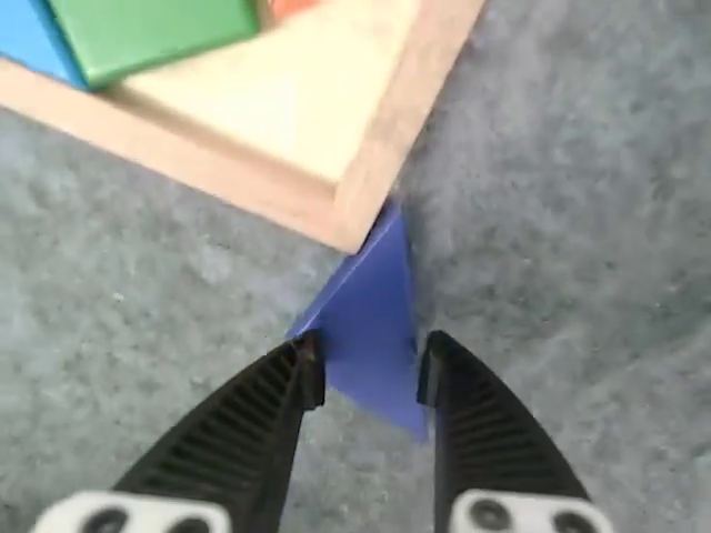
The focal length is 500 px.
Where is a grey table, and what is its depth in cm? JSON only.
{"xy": [578, 168], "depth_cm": 11.2}
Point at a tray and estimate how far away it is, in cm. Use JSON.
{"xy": [371, 189], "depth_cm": 10.6}
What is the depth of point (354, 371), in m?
0.13
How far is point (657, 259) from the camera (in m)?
0.12
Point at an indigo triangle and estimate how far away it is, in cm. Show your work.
Pixel: (371, 299)
Opposite edges: (287, 332), (413, 319)
Size in pixels = sqrt((413 - 287)^2 + (332 - 319)^2) = 127 px
Real size: about 3.2 cm
Distance = focal length * real size / size in pixels = 500 * 3.2 / 127 = 12.6 cm
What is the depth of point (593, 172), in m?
0.11
